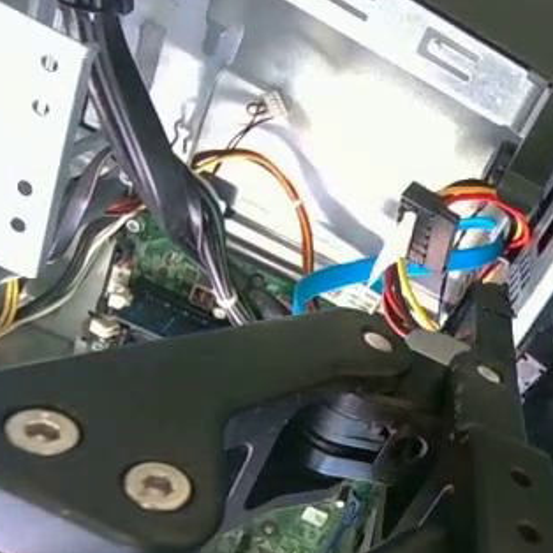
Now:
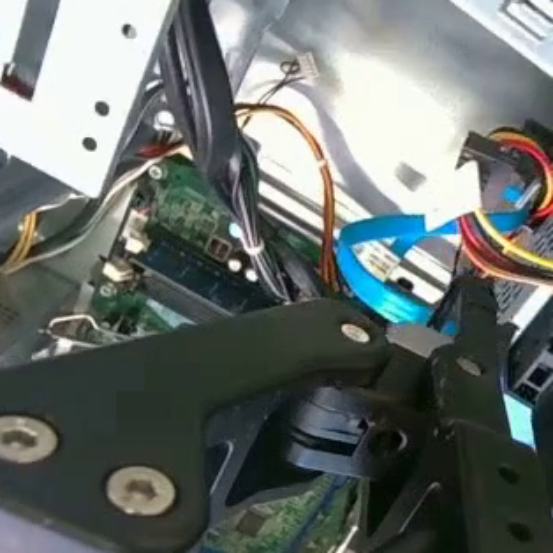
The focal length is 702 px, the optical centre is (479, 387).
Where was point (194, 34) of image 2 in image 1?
[123, 97]
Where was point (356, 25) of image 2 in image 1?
[322, 59]
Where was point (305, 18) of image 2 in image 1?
[268, 57]
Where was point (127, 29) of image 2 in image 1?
[37, 105]
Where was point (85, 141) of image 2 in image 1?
[13, 222]
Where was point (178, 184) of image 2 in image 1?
[157, 235]
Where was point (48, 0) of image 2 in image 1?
out of view
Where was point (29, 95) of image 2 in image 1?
out of view
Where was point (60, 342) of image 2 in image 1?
hidden
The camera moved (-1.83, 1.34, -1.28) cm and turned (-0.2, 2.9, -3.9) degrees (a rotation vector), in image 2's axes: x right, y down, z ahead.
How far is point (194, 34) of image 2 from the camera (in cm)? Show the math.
Match in image 1: (123, 97)
Lens distortion: too large to triangulate
Depth: about 18.7 cm
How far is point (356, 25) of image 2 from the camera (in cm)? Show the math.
Match in image 1: (322, 59)
Lens distortion: small
Without the rotation = (322, 59) rotated by (0.2, -2.9, 3.9) degrees = (307, 41)
Shift in x = 307 - 356 = -49 px
Pixels from centre = 307 - 479 = -172 px
Depth = (focal length * move right - pixels from centre * move ahead) / shift = (702 * (-1.83) - (-172) * (-1.28)) / (-49) = (-1284.66 - 220.16) / (-49) = -1504.82 / (-49) = 30.7 cm
